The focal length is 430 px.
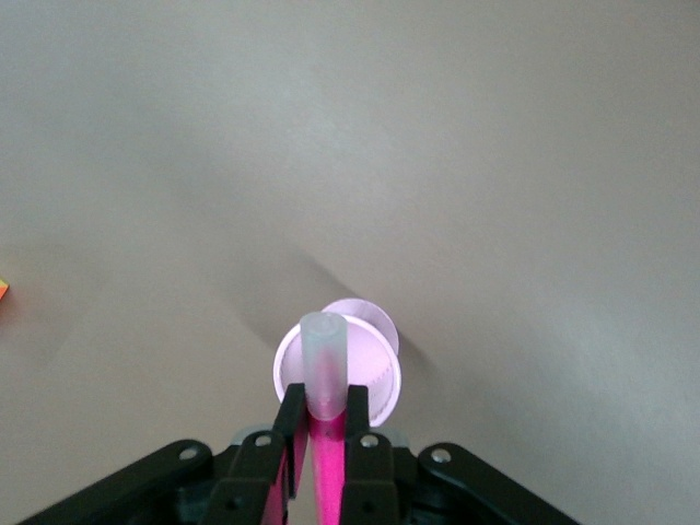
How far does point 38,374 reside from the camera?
43.5 centimetres

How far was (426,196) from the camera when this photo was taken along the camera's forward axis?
36.7 centimetres

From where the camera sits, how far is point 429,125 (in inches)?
14.25

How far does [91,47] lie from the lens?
39.9 centimetres

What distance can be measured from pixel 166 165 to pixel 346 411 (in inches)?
13.28

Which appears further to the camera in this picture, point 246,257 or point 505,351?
point 246,257

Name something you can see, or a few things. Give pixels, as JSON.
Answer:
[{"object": "pale pink tapered mesh cup", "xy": [377, 377]}]

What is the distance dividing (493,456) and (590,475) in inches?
3.25

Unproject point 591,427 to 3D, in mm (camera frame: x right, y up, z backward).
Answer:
(206, -138, -363)

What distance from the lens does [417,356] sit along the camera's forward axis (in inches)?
14.95

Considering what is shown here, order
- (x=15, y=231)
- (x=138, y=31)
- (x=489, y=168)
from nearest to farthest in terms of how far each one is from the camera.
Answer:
(x=489, y=168)
(x=138, y=31)
(x=15, y=231)

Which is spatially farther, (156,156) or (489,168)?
(156,156)

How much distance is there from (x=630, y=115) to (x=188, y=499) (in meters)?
0.398

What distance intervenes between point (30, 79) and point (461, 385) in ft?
1.649

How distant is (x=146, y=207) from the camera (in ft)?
1.326

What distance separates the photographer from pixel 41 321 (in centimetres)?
43.0

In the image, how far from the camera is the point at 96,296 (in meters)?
0.419

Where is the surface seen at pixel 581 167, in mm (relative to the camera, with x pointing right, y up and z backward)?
(189, 82, -348)
